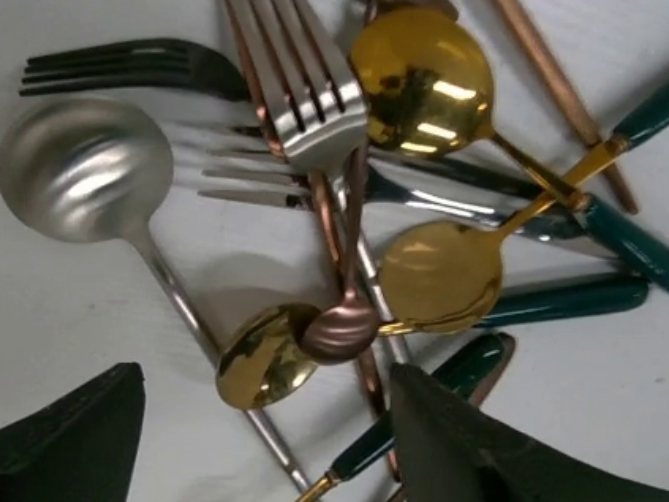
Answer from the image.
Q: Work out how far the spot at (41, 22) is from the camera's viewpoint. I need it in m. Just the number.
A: 0.171
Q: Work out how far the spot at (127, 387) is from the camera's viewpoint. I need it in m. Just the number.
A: 0.133
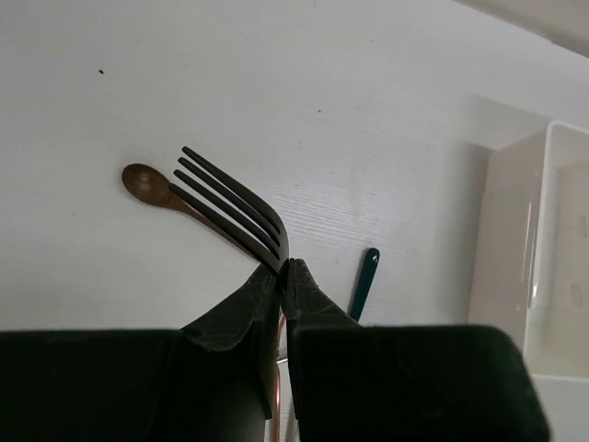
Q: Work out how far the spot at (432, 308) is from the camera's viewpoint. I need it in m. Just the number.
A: 0.428
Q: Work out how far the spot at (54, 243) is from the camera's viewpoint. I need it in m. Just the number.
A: 0.321
